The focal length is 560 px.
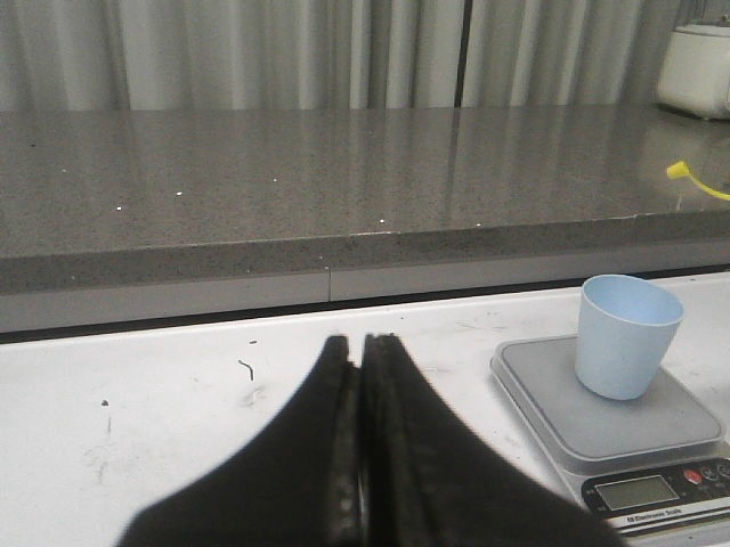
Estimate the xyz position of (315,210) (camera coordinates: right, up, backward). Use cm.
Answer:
(-6.0, 4.5, -66.6)

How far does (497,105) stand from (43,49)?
91.5 centimetres

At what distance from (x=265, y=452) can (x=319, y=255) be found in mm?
536

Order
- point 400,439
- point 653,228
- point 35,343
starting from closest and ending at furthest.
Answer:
1. point 400,439
2. point 35,343
3. point 653,228

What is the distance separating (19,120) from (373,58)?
0.674 m

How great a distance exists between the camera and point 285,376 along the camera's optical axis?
0.535 metres

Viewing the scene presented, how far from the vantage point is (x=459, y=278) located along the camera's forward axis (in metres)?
0.668

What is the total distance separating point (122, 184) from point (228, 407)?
1.230 ft

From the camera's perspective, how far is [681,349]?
595mm

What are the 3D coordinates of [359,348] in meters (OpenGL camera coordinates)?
(-0.006, -0.104, -0.581)

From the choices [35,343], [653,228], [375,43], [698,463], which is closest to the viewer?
[698,463]

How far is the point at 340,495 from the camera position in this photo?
0.216 ft

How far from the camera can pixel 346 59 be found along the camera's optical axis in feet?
3.772

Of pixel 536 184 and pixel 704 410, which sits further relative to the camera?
pixel 536 184

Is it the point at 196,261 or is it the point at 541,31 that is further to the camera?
the point at 541,31

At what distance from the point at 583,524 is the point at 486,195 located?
687 mm

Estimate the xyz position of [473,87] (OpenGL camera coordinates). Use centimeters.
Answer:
(23.5, 35.0, -122.0)

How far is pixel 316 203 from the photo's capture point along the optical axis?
685mm

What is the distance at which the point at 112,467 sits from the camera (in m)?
0.432

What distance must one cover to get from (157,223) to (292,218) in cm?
14.6

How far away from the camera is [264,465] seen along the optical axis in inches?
2.68

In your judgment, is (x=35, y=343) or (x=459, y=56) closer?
(x=35, y=343)

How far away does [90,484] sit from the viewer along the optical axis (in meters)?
0.417
